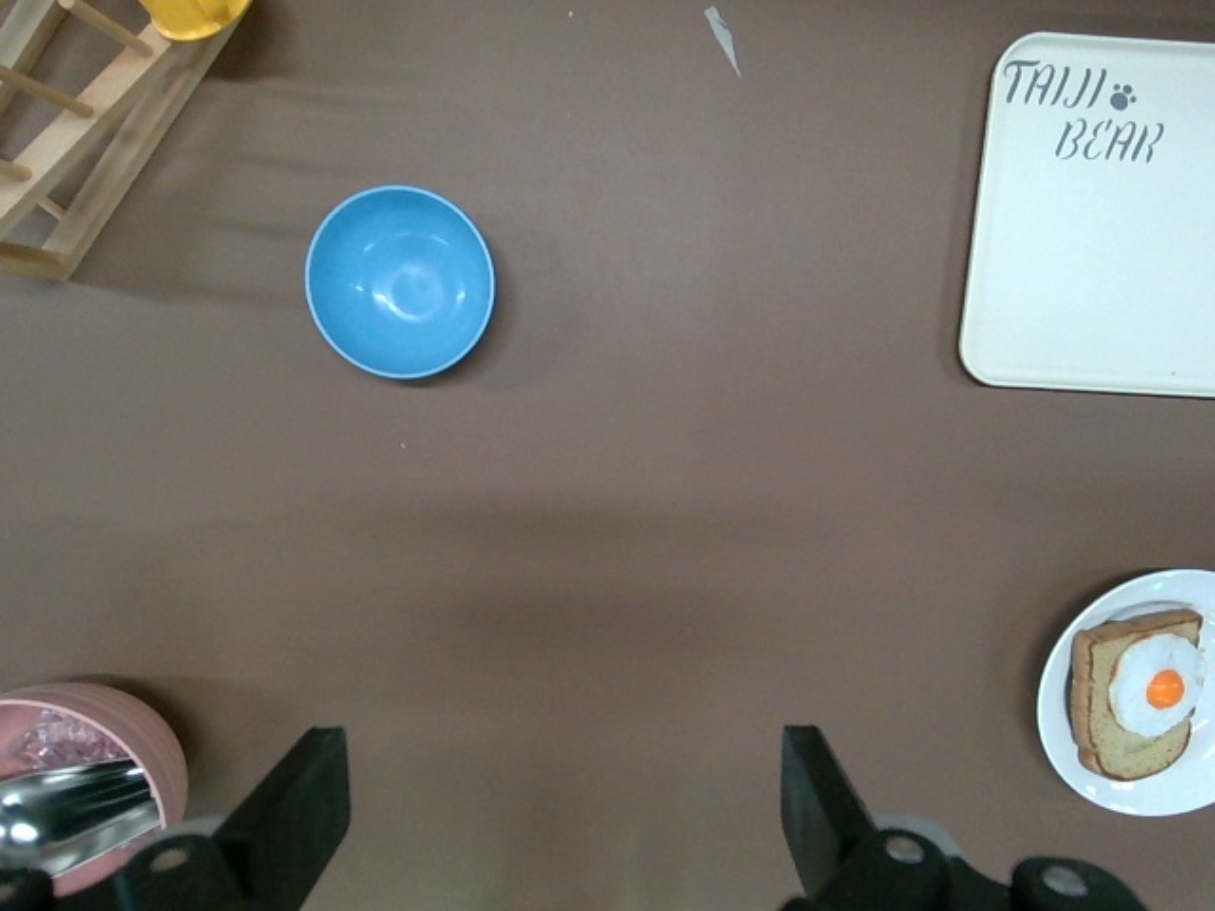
Q1. How wide is the blue bowl at (399, 274) from the gripper's point of view? Answer in centimetres. A rough figure will do. Write numbers in words.
A1. thirteen centimetres

